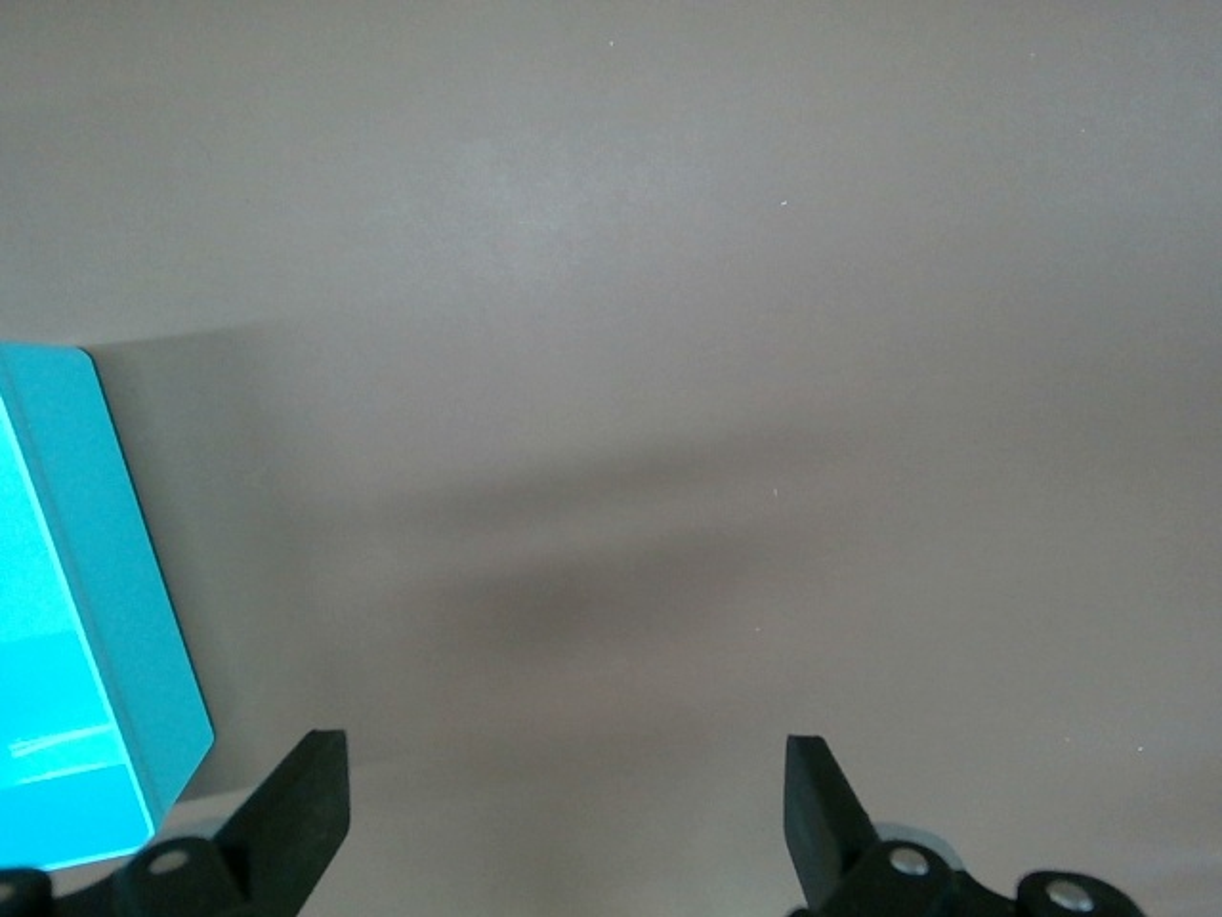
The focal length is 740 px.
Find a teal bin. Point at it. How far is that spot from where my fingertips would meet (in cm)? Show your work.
Where the fingertips would meet: at (570, 746), depth ≈ 16.4 cm
Teal bin: at (138, 702), depth ≈ 46.3 cm
Ahead = object depth - fingertip depth = 46.3 - 16.4 = 29.9 cm
Right of the fingertips ≈ -29.2 cm
Down from the fingertips ≈ 8.6 cm
Straight-line distance = sqrt(ahead^2 + right^2 + down^2) = sqrt(29.9^2 + (-29.2)^2 + 8.6^2) = 42.7 cm
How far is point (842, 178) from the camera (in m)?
0.496
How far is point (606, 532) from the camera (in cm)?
53.8
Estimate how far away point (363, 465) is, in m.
0.518
